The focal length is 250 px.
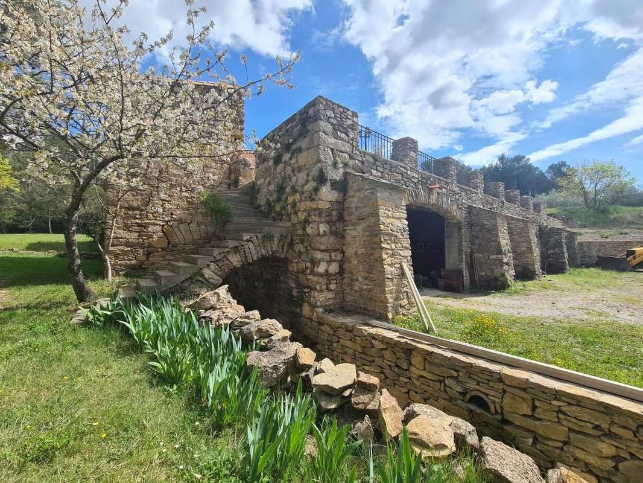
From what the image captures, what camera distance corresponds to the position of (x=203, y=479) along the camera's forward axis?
66.0 inches

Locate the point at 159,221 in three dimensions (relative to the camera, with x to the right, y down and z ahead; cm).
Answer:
(-483, -58, 747)

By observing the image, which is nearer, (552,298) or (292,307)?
(292,307)

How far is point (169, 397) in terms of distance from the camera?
2508mm

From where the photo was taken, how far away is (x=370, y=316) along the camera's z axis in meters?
5.23

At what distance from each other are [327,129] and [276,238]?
9.05 feet

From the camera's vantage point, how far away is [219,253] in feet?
17.8

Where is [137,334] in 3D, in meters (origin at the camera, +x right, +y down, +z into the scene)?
(-2.55, 1.30, 3.48)

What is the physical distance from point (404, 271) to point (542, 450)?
3104 mm

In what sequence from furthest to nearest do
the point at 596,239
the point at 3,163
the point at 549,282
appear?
the point at 596,239 > the point at 549,282 > the point at 3,163

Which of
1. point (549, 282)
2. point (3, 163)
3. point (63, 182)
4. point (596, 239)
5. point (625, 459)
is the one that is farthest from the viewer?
point (596, 239)

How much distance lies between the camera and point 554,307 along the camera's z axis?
634 centimetres

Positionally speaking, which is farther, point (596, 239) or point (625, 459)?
point (596, 239)

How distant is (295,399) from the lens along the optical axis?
2750mm

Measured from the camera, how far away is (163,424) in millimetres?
2121

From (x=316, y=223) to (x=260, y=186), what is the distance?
3296 mm

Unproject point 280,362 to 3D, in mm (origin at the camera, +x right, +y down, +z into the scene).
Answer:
(-501, 1490, 3086)

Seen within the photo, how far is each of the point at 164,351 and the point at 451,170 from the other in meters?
9.77

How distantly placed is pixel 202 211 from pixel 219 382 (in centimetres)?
632

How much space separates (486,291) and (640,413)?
23.4 feet

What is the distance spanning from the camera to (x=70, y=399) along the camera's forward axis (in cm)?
228

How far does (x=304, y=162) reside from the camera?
19.4 ft

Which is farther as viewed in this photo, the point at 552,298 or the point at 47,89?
the point at 552,298
